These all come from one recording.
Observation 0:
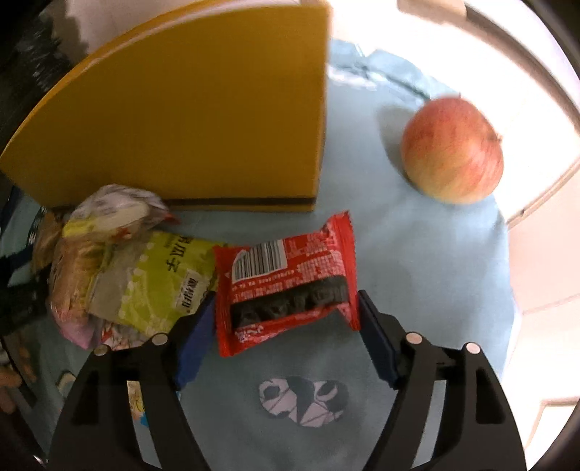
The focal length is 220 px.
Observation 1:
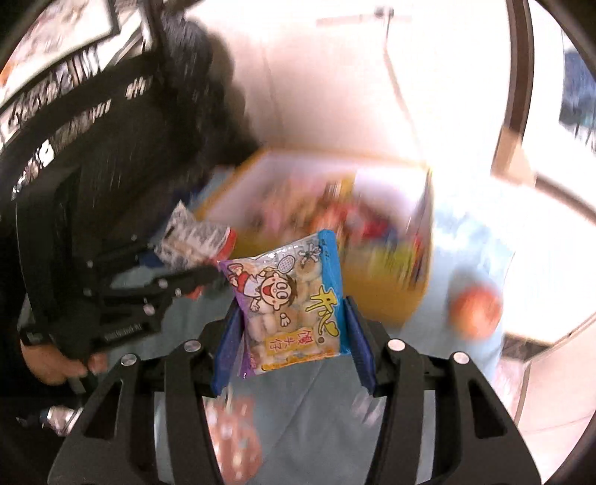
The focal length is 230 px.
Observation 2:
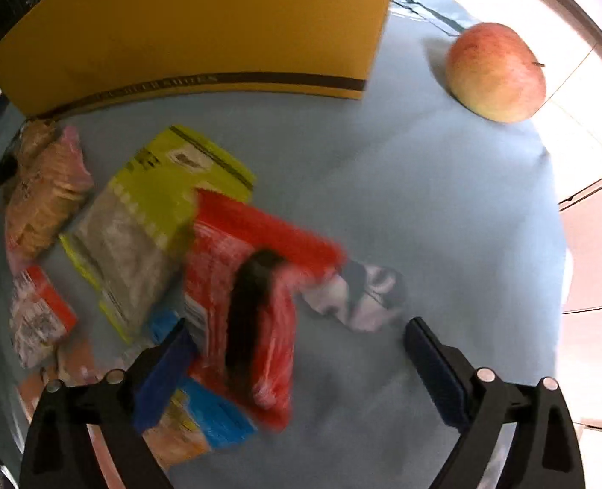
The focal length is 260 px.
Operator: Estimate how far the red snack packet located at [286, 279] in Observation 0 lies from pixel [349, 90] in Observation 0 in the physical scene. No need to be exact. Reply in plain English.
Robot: About 22 cm apart.
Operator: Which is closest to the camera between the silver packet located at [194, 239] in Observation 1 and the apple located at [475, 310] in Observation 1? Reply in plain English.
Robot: I'd say the silver packet.
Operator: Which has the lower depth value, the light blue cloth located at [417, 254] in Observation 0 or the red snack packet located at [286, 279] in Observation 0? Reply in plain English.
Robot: The nearer one is the red snack packet.
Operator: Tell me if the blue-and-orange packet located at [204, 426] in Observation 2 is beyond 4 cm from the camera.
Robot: Yes.
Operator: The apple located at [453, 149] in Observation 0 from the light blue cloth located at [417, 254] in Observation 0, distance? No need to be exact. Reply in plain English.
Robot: Approximately 7 cm.
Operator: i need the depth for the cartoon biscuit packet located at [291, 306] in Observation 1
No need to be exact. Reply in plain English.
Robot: 11 cm.
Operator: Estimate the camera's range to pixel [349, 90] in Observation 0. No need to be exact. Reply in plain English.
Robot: It's 20 cm away.
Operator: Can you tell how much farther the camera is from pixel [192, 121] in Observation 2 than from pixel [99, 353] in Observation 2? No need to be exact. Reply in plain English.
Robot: My estimate is 3 cm.
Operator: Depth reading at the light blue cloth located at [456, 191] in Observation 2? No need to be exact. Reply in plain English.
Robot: 13 cm or so.
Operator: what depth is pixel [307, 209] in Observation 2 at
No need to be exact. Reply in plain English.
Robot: Roughly 12 cm from the viewpoint.
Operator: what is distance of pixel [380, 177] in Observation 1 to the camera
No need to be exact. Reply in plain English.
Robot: Estimated at 37 cm.
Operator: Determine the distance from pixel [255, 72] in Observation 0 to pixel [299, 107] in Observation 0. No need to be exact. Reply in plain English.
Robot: Roughly 2 cm in a straight line.
